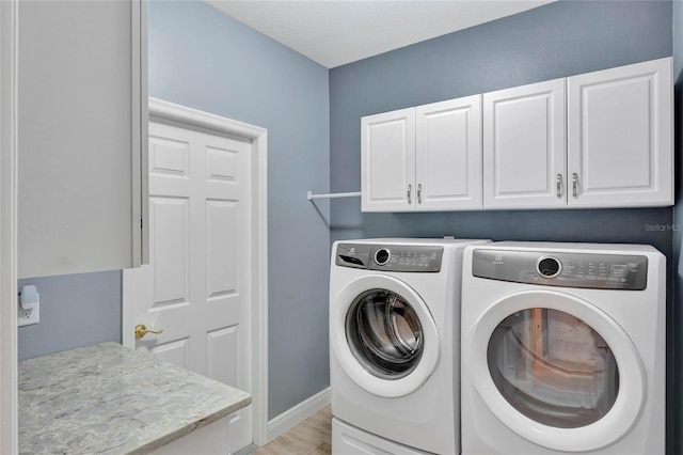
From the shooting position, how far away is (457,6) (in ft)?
7.14

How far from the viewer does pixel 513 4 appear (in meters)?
2.16

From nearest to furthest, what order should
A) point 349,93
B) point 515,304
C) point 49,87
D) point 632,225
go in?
point 49,87 → point 515,304 → point 632,225 → point 349,93

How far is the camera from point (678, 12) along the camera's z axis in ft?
5.57

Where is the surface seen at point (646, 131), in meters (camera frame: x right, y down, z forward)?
(1.23, -0.39, 1.58)

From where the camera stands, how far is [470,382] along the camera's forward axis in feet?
5.35

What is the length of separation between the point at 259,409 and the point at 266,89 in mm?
2000

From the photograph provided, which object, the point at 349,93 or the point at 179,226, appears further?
the point at 349,93

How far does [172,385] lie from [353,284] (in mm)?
1012

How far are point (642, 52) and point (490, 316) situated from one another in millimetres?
1540

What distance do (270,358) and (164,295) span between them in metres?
0.83

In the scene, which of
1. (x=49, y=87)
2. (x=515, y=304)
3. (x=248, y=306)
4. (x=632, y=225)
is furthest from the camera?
(x=248, y=306)

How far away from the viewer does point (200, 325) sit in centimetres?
219

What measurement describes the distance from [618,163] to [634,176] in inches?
3.1

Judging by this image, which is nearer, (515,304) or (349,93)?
(515,304)

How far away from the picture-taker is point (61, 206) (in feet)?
2.15

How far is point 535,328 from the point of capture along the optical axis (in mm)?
1551

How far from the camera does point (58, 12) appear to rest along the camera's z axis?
2.15 ft

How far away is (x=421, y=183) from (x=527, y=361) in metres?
1.05

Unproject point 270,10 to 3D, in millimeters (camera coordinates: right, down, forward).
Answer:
(-395, -1209, 2172)

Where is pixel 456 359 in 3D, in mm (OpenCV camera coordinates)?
(502, 576, 1707)

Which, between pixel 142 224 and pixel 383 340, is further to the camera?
pixel 383 340

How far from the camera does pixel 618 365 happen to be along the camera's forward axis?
1.35 meters
